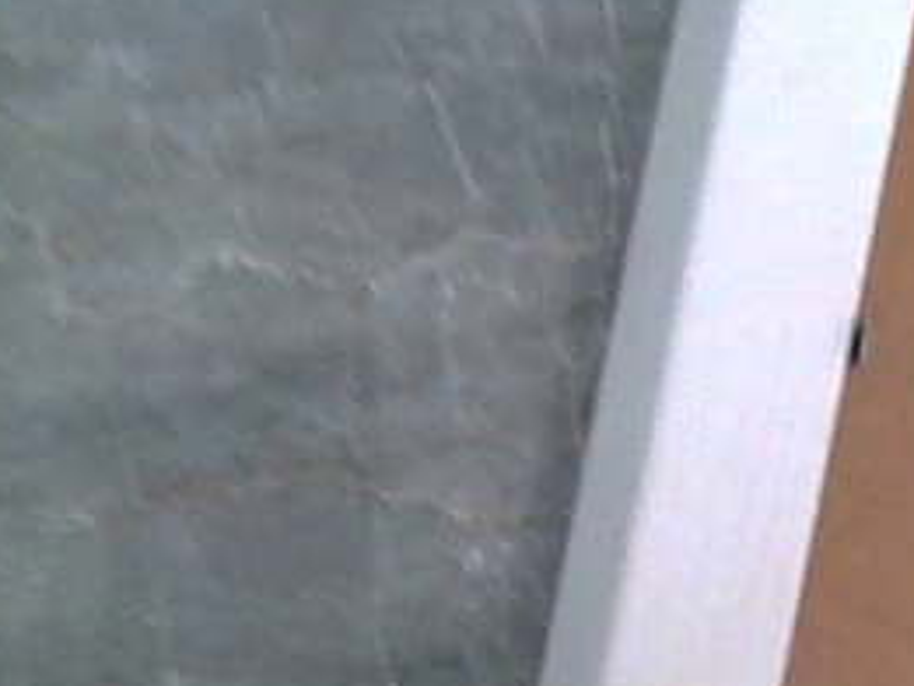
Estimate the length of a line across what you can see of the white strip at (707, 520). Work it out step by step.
Real size ≈ 2.5 cm
Edges: (583, 495), (806, 540)
Size in pixels = √((806 − 583)² + (540 − 495)²) = 227 px
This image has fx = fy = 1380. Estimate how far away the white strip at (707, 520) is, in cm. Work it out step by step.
Depth = focal length × real size ÷ size in pixels = 1380 × 2.5 ÷ 227 = 15.2 cm
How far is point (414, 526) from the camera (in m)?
0.15
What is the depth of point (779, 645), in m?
0.14
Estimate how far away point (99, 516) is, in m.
0.14
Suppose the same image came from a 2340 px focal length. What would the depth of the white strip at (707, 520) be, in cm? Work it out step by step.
Depth = focal length × real size ÷ size in pixels = 2340 × 2.5 ÷ 227 = 25.8 cm
